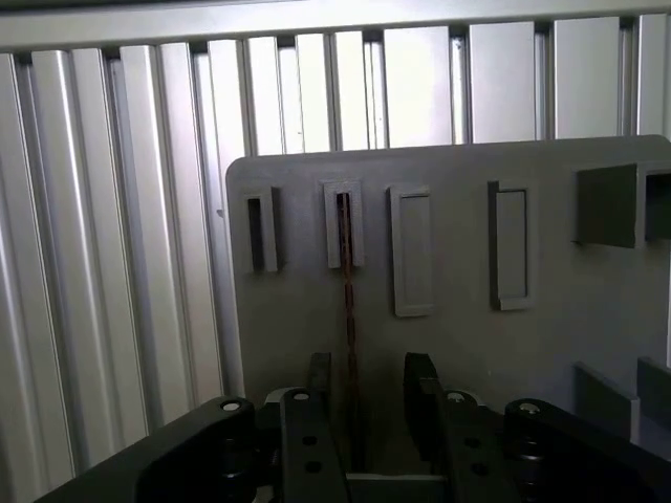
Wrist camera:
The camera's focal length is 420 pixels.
real distance the ribbed aluminium table at (127, 263) to the spot at (613, 161): 0.231 m.
the spot at (580, 117) z-depth: 0.192 m.
distance from camera to the grey plastic fixture at (451, 347): 0.196 m.
